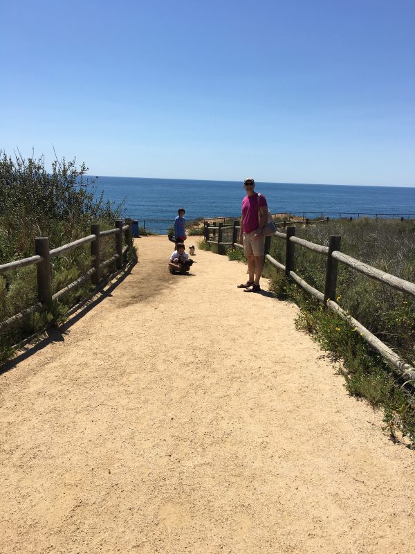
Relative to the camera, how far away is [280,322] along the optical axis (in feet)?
20.1

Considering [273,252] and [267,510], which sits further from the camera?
[273,252]

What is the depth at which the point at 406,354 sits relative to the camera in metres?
4.36

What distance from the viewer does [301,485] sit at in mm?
2766

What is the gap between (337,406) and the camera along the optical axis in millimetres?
3775

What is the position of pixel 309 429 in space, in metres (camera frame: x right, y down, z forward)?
(0.87, 1.29, 3.43)

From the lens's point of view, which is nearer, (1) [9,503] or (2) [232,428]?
(1) [9,503]

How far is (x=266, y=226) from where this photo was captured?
7527 mm

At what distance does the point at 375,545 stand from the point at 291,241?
5894 mm

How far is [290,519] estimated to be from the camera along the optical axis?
248 cm

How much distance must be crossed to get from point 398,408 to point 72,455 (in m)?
2.74

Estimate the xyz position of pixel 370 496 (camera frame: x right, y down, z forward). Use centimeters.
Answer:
(107, 144, 265)

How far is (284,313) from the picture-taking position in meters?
6.60

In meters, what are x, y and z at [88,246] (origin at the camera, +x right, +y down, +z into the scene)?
(-2.60, -0.65, 8.78)

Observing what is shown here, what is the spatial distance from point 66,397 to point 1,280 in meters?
2.37

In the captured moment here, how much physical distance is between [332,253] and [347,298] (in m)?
0.68

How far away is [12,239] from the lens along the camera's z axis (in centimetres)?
766

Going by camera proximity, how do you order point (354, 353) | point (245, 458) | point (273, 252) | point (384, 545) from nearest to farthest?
point (384, 545), point (245, 458), point (354, 353), point (273, 252)

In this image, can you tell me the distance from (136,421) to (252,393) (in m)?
1.18

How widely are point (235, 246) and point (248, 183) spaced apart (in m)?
7.04

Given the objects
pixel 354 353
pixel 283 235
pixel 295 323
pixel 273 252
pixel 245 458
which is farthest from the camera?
pixel 273 252

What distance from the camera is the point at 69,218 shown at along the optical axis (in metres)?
9.31
